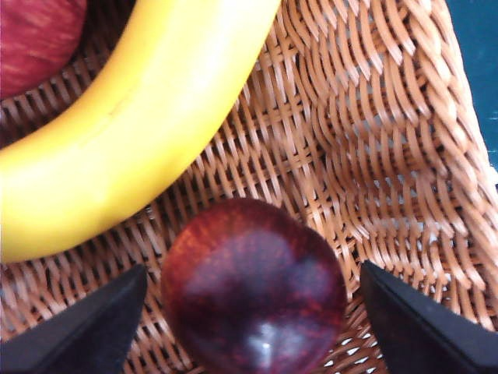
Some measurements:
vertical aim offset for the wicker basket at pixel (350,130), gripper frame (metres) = 0.04 up
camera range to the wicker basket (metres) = 0.14
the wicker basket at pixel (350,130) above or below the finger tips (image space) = above
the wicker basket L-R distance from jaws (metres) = 0.04 to the right
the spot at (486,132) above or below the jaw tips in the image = above
